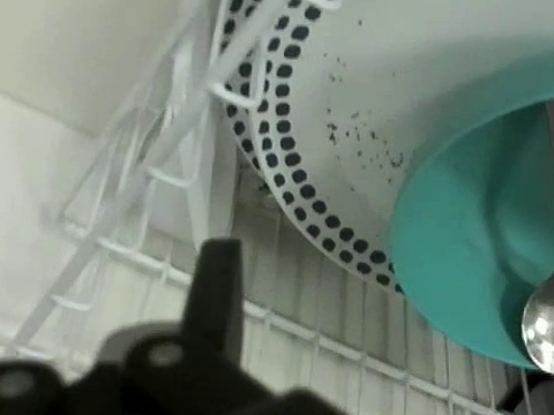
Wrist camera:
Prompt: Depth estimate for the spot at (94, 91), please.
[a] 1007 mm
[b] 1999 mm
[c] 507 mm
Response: [c] 507 mm

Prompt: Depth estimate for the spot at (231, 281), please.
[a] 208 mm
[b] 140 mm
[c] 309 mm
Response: [b] 140 mm

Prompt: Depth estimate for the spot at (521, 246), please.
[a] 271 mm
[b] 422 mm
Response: [b] 422 mm

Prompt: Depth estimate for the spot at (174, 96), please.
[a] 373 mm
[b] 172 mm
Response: [a] 373 mm

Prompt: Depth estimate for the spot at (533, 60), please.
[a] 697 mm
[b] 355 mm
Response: [b] 355 mm

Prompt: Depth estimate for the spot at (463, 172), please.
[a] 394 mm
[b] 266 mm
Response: [a] 394 mm

